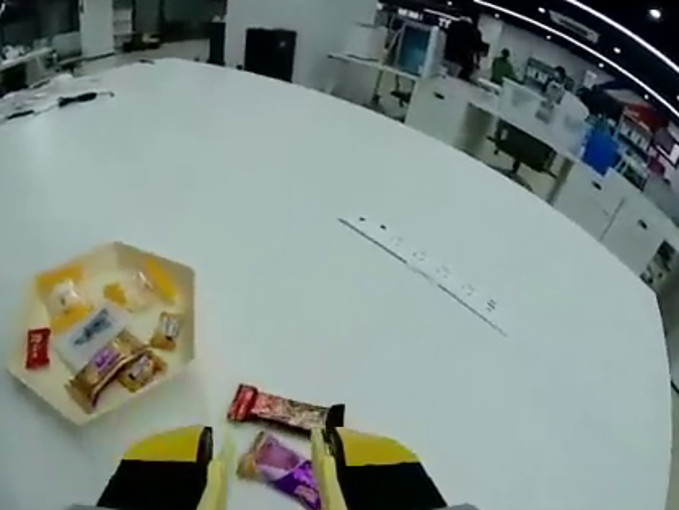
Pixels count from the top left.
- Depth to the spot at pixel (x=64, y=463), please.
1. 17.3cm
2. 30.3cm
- 1. 17.3cm
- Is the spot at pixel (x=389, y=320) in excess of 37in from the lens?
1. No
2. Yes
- 1. No
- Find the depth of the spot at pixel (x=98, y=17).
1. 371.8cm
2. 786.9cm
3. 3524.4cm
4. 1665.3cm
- 1. 371.8cm
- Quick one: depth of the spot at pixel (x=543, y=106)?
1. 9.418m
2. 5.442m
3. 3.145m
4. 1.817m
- 4. 1.817m
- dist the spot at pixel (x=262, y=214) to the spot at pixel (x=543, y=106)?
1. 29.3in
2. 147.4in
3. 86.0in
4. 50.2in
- 3. 86.0in
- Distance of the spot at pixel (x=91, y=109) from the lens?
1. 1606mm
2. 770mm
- 2. 770mm
